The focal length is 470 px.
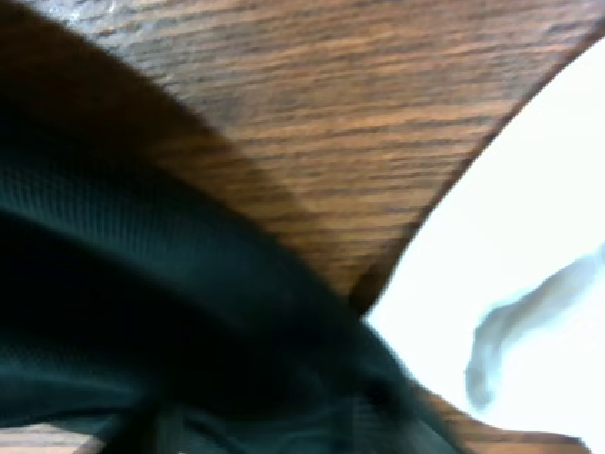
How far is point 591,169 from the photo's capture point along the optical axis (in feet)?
0.210

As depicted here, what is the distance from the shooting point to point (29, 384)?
89mm

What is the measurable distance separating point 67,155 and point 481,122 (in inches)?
2.32

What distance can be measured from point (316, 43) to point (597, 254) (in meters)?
0.051

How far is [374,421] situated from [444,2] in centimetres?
6.8

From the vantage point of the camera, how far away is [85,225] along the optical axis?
2.69 inches

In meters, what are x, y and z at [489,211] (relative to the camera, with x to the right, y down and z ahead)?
(0.027, -0.002, 0.069)

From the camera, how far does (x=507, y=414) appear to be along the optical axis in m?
0.089

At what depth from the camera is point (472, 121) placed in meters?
0.065

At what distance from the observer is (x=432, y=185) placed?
71 millimetres

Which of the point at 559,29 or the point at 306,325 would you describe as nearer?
the point at 559,29

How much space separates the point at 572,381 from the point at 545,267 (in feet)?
0.084

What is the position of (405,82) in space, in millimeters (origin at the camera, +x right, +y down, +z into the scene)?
(14, -19, 63)

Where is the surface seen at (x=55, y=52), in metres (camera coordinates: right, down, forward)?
(-0.036, -0.025, 0.065)

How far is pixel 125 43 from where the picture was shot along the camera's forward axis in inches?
2.50

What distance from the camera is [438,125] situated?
0.216ft

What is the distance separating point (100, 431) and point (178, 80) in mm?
82

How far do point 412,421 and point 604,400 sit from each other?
3.8 centimetres

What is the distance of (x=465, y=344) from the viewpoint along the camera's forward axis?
84mm

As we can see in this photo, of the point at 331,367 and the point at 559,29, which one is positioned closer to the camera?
the point at 559,29

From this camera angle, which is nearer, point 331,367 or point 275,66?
point 275,66
